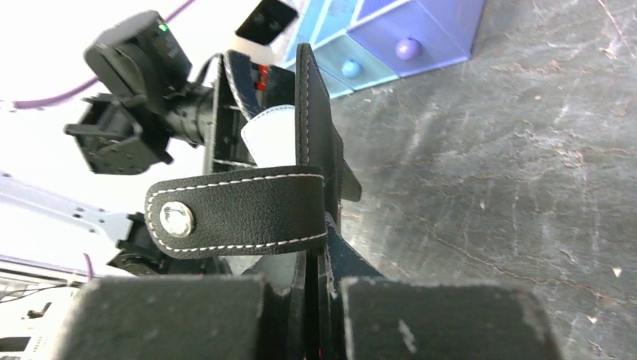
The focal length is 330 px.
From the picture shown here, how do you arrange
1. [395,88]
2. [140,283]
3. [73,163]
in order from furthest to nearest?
[73,163] → [395,88] → [140,283]

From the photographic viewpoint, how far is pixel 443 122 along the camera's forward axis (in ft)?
0.84

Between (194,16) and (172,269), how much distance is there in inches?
21.41

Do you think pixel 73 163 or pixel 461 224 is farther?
pixel 73 163

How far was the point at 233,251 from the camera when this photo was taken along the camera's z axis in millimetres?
84

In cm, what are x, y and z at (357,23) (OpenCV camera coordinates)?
(3.3, -12.9, 26.4)

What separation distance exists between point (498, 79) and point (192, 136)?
9.75 inches

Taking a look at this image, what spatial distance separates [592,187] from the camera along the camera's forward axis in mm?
161

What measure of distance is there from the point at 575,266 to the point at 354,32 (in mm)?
226

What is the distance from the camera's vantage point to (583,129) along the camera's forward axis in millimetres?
174

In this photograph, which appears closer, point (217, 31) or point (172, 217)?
point (172, 217)

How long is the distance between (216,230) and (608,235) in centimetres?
17.4

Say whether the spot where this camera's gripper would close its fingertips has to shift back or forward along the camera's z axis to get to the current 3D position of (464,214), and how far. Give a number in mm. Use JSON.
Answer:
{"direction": "forward", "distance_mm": 63}

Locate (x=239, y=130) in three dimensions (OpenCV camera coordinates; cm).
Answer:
(-5.4, -3.6, 22.8)

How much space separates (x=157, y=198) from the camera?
0.278ft

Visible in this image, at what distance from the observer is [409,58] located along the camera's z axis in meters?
0.27

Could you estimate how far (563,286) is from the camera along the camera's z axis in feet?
0.51

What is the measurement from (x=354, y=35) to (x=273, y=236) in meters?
0.24

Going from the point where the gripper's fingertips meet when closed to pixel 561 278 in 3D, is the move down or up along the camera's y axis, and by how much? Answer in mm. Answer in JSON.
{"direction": "down", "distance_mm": 31}

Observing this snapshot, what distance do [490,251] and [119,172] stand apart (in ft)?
1.11

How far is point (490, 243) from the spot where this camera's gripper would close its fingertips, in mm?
114

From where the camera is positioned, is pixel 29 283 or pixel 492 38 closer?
pixel 492 38

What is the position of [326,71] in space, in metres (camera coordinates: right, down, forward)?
(0.010, -0.121, 0.359)

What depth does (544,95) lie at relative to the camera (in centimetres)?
19.8

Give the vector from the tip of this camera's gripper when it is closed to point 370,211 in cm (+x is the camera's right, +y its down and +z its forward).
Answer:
(4.9, 1.0, 13.6)

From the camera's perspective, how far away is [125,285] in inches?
1.33

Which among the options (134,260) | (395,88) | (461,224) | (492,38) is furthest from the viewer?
(134,260)
